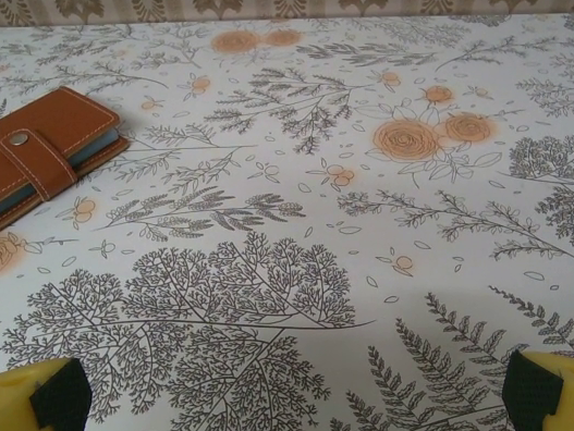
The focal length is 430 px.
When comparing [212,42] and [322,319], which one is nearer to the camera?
[322,319]

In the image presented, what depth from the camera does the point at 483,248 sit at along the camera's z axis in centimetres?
20.6

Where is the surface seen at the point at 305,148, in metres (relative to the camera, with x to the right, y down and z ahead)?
(0.011, -0.041, 0.263)

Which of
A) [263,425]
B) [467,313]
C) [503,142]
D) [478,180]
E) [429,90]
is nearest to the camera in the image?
[263,425]

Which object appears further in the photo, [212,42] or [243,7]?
[243,7]

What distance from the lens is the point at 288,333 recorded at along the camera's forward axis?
7.22 inches

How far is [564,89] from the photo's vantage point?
0.289 metres

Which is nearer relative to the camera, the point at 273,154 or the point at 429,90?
the point at 273,154

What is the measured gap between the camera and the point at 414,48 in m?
0.337

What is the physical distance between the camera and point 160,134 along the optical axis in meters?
0.280

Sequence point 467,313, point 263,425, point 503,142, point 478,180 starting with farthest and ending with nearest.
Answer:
point 503,142 → point 478,180 → point 467,313 → point 263,425

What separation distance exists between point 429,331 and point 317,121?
0.155 metres

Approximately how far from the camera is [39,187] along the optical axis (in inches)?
9.24

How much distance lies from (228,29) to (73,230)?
0.232 metres

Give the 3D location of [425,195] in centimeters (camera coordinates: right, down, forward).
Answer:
(7.6, -1.1, 23.2)

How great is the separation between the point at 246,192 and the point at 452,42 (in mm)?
223

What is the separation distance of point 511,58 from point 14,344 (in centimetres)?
36.6

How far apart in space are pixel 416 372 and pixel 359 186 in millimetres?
106

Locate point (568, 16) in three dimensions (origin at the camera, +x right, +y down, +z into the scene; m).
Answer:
(0.242, -0.171, 0.359)

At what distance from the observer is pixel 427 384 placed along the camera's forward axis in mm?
166

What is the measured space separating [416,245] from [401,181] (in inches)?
1.78

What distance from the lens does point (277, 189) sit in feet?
0.789

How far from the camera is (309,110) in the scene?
0.948 feet
